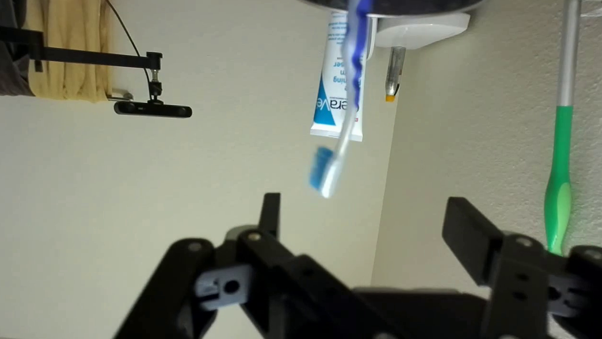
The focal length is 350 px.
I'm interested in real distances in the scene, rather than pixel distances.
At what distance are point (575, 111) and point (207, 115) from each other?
1406 mm

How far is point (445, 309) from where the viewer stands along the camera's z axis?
0.089 metres

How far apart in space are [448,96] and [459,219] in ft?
3.342

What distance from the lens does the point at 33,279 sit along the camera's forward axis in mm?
1829

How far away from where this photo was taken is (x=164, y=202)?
1.724 metres

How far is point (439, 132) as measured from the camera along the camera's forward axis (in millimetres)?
1111

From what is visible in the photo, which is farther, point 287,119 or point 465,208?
point 287,119

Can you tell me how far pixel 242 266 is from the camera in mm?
112

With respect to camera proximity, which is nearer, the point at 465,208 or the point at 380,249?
the point at 465,208

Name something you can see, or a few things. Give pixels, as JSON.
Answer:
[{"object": "slim blue-and-white toothbrush", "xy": [354, 68]}]

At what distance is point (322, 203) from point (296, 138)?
1.092 feet

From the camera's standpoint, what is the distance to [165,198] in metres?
1.720

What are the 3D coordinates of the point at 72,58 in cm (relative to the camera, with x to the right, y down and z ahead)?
(-46.5, -22.7, 71.8)

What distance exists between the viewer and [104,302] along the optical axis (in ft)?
5.997

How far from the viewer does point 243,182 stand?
1686 millimetres

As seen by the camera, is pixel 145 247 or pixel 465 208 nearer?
pixel 465 208

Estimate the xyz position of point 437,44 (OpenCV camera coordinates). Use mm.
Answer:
(459, -420, 1176)

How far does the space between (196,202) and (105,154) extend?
0.491m
